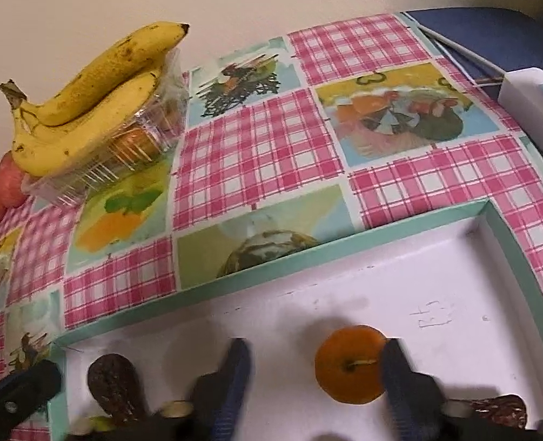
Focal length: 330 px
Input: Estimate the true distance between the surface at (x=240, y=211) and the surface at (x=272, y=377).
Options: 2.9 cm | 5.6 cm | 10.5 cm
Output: 10.5 cm
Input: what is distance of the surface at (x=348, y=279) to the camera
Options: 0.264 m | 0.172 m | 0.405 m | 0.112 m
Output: 0.172 m
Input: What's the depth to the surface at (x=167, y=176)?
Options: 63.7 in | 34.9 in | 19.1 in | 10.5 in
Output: 10.5 in
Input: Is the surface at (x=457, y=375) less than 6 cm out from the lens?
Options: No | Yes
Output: No
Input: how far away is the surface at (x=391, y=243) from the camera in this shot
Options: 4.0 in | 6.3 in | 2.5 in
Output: 6.3 in
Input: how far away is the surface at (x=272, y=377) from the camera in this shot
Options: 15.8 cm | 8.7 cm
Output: 15.8 cm
